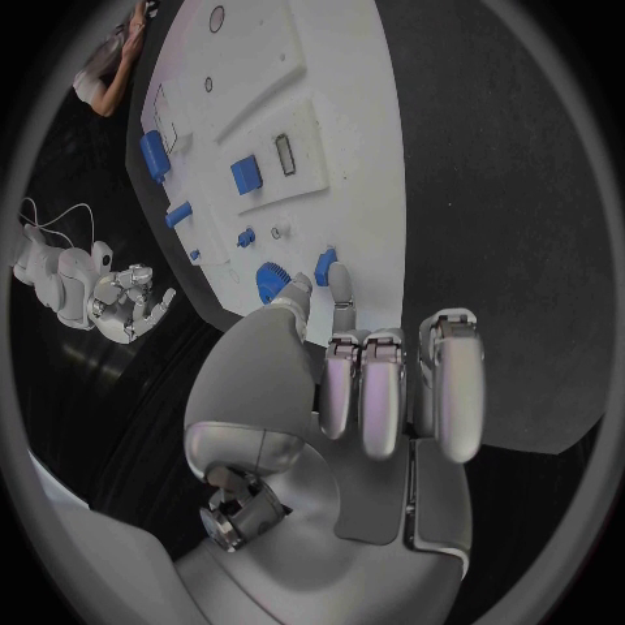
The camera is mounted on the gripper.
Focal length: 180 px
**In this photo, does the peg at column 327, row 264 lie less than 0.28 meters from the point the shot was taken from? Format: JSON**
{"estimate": true}

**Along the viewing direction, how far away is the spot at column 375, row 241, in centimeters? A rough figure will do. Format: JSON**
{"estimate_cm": 12}

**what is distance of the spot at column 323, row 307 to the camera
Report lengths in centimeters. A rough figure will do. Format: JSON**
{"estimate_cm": 19}

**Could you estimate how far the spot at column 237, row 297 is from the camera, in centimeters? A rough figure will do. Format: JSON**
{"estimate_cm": 30}

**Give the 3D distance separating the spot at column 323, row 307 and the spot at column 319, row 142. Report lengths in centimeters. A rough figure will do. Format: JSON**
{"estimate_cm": 13}

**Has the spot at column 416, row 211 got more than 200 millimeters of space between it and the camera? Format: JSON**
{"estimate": false}

